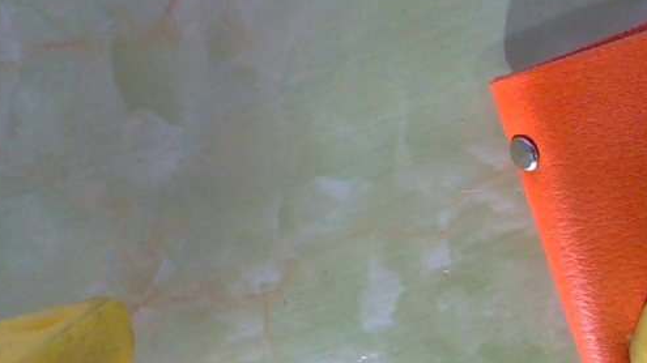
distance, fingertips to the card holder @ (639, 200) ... 4.8 cm.
